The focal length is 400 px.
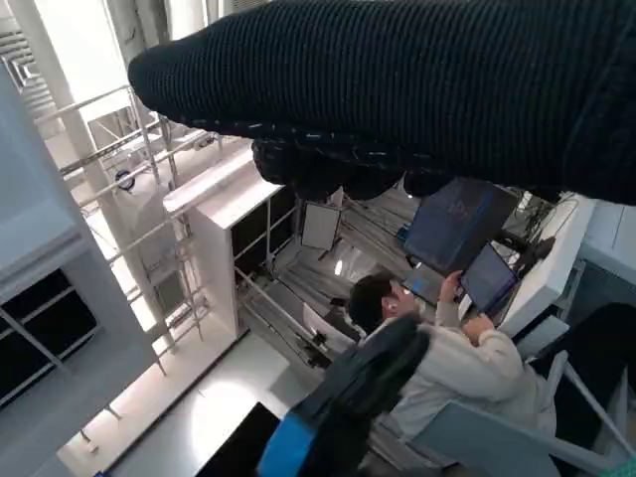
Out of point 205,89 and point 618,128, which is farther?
point 205,89

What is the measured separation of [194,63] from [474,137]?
5.3 centimetres

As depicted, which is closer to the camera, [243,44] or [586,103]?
[586,103]

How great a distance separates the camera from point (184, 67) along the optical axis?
3.04 inches

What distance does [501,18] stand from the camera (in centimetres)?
5.5

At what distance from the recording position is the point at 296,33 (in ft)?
0.220

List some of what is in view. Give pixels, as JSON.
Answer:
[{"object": "person", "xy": [447, 369]}]

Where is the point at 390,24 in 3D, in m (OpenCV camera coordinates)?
(0.011, -0.033, 0.061)

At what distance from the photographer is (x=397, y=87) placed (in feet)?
0.206

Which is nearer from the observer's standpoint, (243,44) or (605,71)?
(605,71)

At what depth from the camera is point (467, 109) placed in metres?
0.059

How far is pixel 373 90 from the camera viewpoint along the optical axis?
0.211 feet

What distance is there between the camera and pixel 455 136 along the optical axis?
0.062 meters

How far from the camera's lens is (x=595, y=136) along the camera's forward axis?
0.051m

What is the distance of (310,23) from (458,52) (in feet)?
0.081

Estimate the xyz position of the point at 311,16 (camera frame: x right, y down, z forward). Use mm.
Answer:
(-1, -37, 67)
